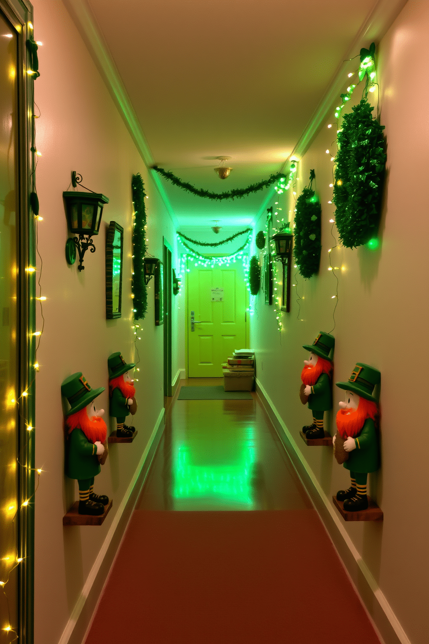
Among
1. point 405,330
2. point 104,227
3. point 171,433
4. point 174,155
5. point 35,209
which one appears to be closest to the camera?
point 35,209

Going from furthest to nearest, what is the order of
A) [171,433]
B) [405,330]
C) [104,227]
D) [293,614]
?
[171,433] → [104,227] → [293,614] → [405,330]

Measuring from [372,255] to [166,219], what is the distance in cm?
438

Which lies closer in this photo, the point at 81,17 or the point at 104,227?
the point at 81,17

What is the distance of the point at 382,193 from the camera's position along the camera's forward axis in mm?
2072

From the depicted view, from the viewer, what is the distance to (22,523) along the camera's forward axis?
145 cm

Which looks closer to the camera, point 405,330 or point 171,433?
point 405,330

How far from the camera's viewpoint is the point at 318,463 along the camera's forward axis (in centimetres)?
331

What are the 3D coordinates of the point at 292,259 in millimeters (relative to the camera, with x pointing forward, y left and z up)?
(4316, -702, 565)

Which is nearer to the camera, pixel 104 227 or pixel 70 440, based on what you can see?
pixel 70 440

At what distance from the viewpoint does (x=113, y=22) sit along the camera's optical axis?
2.16 m

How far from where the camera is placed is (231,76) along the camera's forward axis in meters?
2.69

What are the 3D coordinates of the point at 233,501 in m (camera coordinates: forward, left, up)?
(3.37, -0.14, -1.27)

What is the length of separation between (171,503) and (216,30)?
2.88 m

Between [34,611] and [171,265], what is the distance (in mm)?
5697

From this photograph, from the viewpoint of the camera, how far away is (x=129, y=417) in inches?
136

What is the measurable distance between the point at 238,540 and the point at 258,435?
220 centimetres

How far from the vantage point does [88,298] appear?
2.26 m

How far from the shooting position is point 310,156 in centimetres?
361

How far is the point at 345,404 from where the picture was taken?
7.09 feet

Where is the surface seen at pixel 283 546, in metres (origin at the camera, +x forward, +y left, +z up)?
(2.78, -0.40, -1.31)

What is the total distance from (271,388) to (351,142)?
399 cm

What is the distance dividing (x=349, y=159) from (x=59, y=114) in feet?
4.10
